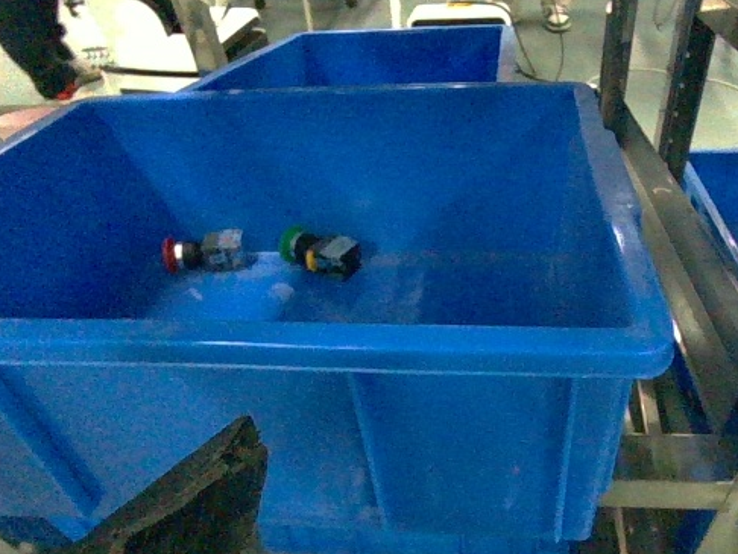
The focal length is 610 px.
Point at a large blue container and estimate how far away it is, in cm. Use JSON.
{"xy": [465, 53], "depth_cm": 97.1}
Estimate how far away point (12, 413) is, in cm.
31.1
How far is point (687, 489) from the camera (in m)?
0.408
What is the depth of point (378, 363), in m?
0.252
